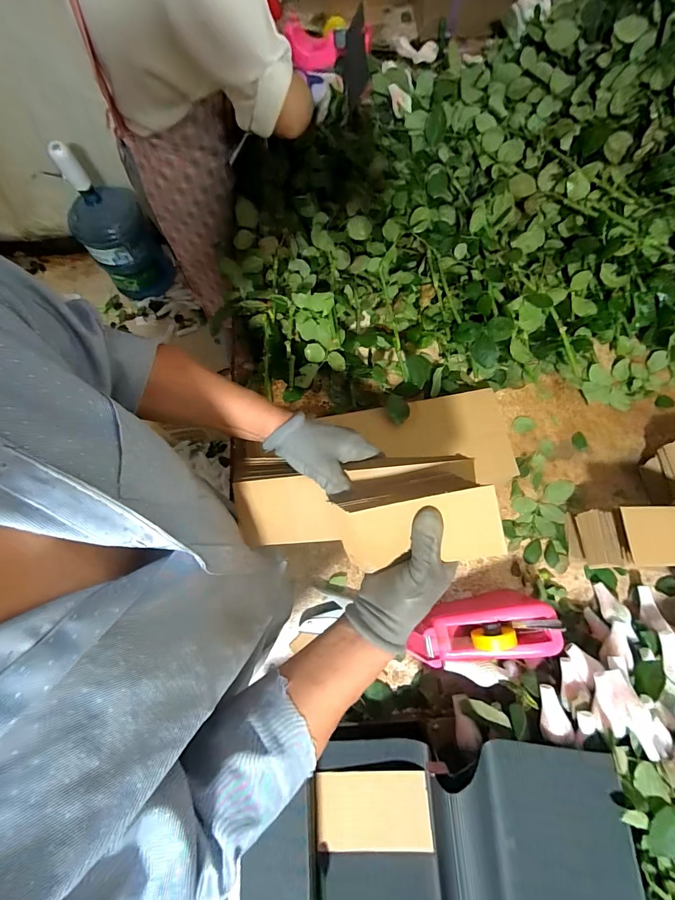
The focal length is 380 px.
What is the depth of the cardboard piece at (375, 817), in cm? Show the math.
Opposite edges: (316, 813), (430, 813)
Actual size ~ 14.1 cm
Size in pixels = 430 - 316 = 114 px
Distance from the camera = focal length * actual size / size in pixels = 380 * 14.1 / 114 = 47.0 cm
